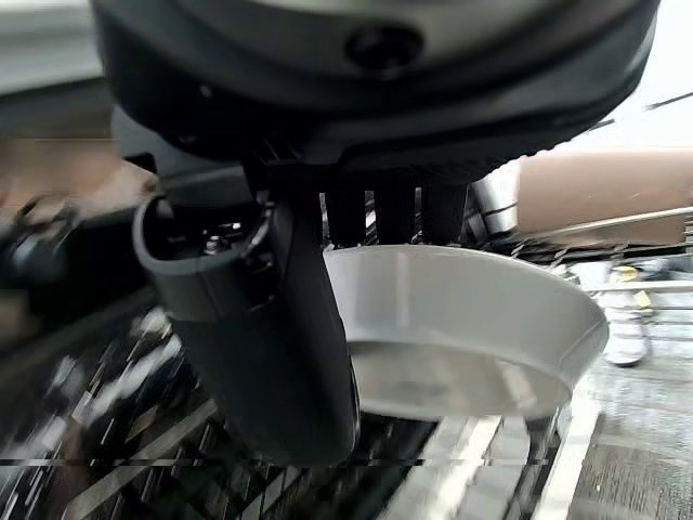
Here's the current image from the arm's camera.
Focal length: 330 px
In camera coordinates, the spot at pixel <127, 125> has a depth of 0.055 metres.
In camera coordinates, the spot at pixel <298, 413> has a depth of 0.078 metres.
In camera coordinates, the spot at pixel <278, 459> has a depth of 0.088 metres.
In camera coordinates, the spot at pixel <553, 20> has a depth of 0.039 metres.
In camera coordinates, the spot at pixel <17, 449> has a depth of 0.152 metres.
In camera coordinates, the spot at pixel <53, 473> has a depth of 0.165 metres.
